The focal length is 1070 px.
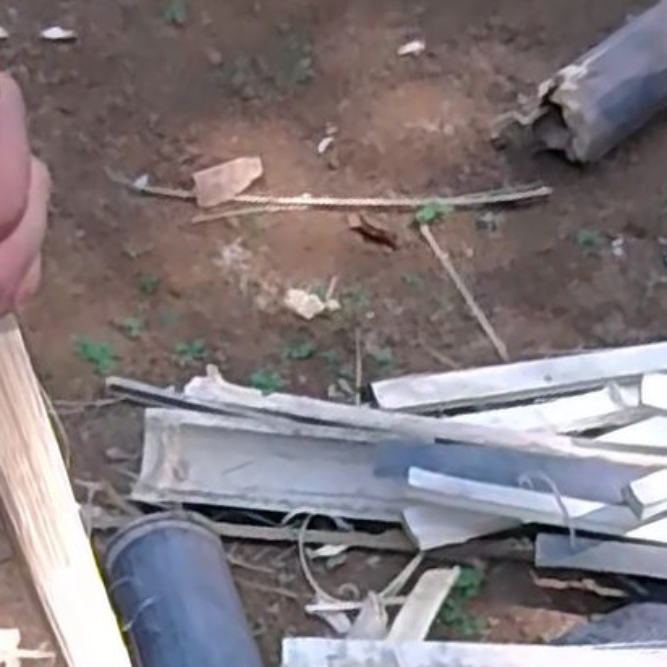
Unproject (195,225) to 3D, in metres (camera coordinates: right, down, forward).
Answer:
(-0.146, -0.110, 1.171)

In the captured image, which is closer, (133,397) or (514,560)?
(514,560)

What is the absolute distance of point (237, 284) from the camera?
1.112 meters

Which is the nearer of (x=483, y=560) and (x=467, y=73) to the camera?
(x=483, y=560)

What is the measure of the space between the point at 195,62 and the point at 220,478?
668 mm

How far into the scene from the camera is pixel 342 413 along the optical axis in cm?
95.1

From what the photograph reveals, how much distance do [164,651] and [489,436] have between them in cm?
33.8

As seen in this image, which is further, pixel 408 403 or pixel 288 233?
pixel 288 233

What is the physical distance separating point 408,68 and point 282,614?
2.636 feet

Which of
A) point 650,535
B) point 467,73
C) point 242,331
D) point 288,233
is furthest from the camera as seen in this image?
point 467,73

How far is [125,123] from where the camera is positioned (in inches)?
51.38

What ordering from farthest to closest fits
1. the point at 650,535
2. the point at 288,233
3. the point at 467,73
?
the point at 467,73 > the point at 288,233 > the point at 650,535

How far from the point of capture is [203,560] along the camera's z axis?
78.5 centimetres

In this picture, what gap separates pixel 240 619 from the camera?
0.750m

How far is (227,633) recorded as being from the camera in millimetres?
741

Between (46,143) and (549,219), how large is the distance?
57.5cm

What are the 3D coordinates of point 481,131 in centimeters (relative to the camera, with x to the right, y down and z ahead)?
(17.8, -23.5, 132.0)

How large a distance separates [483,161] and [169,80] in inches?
15.56

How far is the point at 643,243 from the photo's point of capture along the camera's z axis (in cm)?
119.7

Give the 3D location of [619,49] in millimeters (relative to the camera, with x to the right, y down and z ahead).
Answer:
(328, -319, 1272)

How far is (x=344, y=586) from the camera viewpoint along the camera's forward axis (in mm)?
842

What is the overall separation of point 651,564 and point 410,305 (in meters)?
0.411

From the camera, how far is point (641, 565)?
77.4 centimetres
